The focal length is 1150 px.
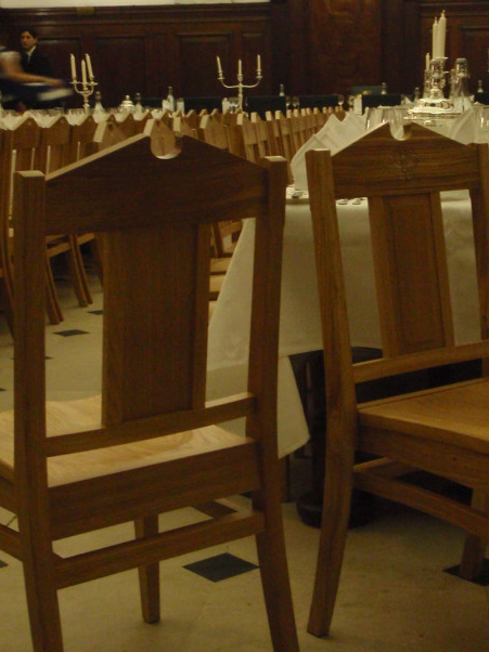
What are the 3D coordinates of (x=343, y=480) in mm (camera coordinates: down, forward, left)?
(292, 2173, -187)

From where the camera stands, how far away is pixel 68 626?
2.35 metres

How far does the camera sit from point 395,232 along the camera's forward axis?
2.28 m

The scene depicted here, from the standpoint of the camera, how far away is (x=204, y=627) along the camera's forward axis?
2.31 m

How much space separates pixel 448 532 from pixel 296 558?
40 cm

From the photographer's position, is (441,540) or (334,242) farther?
(441,540)

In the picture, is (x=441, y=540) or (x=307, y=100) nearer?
(x=441, y=540)

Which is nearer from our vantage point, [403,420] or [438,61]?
[403,420]

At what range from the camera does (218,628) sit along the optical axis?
7.56 ft

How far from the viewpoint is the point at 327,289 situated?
7.10ft

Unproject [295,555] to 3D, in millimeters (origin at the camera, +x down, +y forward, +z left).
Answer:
(529, 2657, -118)

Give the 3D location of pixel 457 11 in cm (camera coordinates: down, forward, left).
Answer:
(-357, 1283, -240)

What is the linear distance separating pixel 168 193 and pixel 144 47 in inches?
472

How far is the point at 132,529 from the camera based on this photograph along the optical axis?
9.51 ft

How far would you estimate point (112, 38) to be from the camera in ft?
43.5

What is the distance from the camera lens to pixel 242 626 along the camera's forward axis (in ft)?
7.58

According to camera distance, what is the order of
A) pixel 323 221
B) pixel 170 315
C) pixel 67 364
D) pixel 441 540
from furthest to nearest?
1. pixel 67 364
2. pixel 441 540
3. pixel 323 221
4. pixel 170 315

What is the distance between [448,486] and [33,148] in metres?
3.10

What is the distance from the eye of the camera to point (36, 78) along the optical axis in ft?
34.6

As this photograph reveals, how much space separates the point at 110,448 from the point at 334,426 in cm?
47

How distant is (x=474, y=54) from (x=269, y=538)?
39.0 feet

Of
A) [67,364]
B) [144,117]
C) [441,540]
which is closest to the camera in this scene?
[441,540]

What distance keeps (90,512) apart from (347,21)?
1200 cm
